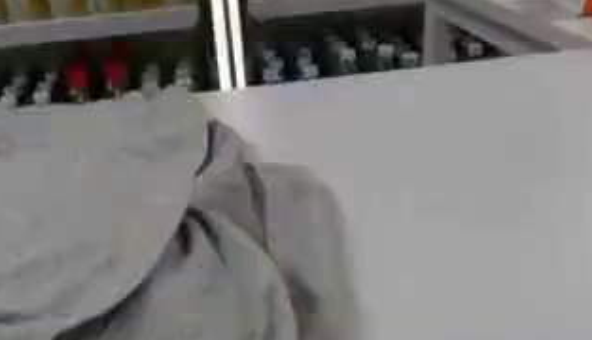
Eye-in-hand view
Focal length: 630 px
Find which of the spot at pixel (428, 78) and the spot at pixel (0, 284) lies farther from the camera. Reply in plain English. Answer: The spot at pixel (428, 78) is the more distant one.
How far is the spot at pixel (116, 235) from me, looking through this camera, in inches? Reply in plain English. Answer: Estimated at 12.8 in.
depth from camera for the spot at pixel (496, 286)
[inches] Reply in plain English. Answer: Depth: 11.3 in.
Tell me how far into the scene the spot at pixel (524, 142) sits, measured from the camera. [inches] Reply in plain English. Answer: It's about 17.0 in away.
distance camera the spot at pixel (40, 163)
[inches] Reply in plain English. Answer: 17.0 in, roughly.
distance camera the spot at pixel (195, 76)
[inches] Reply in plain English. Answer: Maybe 54.1 in.
